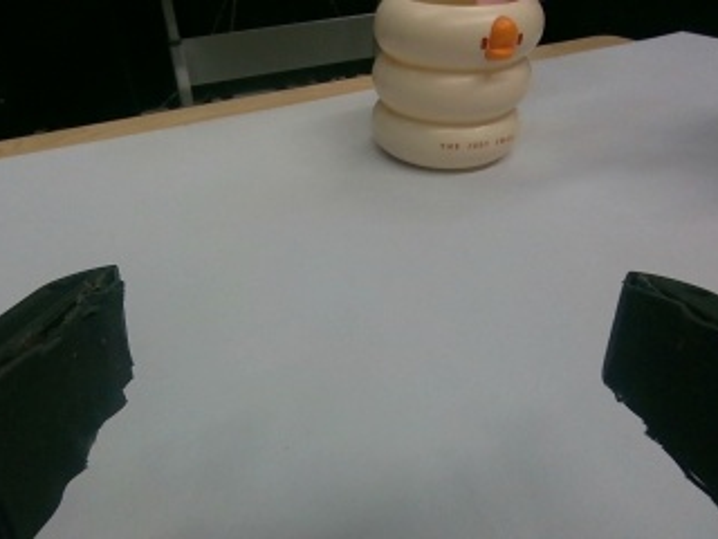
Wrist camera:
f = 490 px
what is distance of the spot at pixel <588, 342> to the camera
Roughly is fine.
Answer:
approx. 213 mm
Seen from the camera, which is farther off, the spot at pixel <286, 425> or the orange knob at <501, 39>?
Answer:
the orange knob at <501, 39>
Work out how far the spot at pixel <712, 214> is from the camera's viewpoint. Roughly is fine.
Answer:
approx. 293 mm
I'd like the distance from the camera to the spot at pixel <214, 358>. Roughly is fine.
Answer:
approx. 201 mm
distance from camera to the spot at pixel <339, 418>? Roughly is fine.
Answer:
approx. 180 mm
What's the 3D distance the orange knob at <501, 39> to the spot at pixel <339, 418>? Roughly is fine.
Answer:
approx. 223 mm
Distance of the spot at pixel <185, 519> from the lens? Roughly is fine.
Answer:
approx. 149 mm
